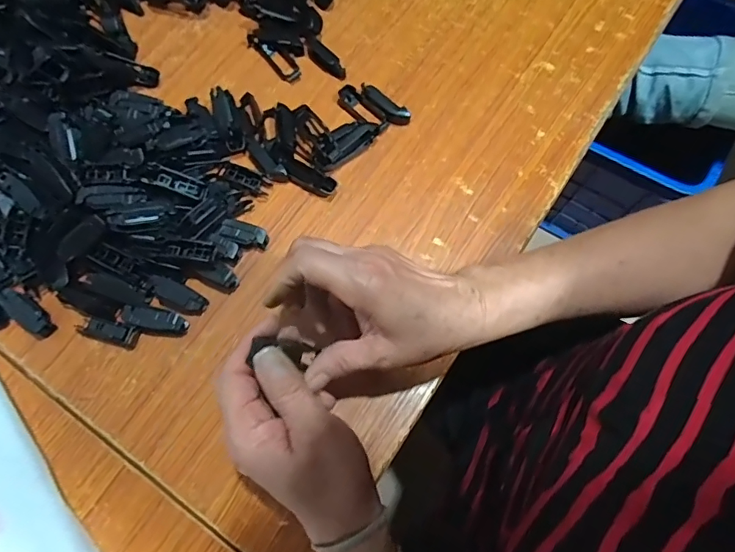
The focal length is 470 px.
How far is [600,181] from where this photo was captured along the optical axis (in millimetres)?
808

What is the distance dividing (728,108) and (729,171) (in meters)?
0.136

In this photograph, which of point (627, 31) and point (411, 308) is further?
point (627, 31)

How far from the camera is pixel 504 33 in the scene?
0.469 m

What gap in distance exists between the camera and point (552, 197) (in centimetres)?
41.0

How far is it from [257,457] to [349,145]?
0.267 metres

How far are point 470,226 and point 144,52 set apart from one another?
36.1cm

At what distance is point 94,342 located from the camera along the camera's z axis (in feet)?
1.230

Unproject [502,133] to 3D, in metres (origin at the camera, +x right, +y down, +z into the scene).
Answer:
(0.124, -0.131, 0.429)

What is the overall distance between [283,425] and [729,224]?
0.309m

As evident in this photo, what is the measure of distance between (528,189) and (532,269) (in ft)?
0.419

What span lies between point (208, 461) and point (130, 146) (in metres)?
0.261

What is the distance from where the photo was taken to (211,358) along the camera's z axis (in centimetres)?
37.3

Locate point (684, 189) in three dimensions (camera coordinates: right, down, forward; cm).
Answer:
(48.7, -13.3, 72.0)

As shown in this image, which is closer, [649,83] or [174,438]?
[174,438]

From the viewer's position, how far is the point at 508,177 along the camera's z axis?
0.420 metres

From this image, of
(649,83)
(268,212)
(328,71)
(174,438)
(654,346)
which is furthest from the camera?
(649,83)

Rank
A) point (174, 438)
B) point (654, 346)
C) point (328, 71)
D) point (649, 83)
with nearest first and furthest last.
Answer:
point (654, 346) < point (174, 438) < point (328, 71) < point (649, 83)

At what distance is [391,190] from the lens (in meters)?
0.416

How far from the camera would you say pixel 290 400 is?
270 mm

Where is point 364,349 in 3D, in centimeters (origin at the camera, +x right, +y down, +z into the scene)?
(-0.2, 4.7, 29.8)

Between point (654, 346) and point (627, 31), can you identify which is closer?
point (654, 346)

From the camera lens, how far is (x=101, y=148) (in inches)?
15.12
